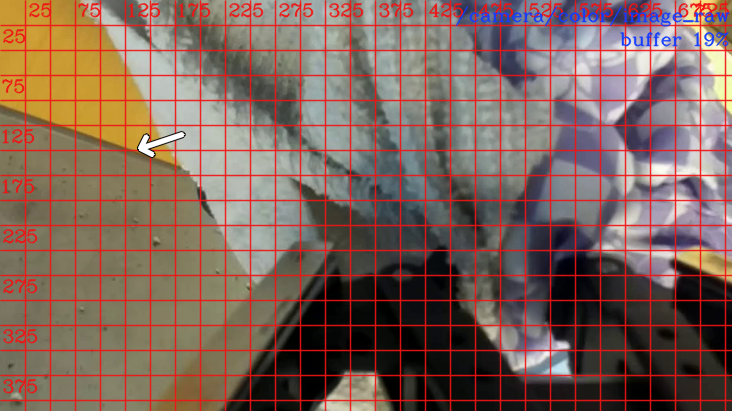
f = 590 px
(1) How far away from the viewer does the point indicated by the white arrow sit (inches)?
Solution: The depth of the point indicated by the white arrow is 22.4 inches.
